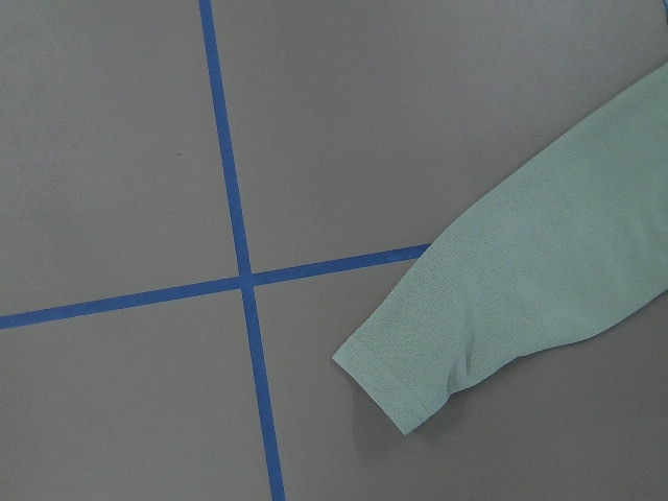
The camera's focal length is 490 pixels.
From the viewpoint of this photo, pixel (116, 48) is 41.1 cm away.
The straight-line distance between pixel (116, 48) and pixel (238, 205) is 17.3 cm.
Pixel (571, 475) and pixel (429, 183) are 25.0 cm apart.
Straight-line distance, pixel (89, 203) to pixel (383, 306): 25.1 cm.
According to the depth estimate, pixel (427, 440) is 37.0 cm from the camera.
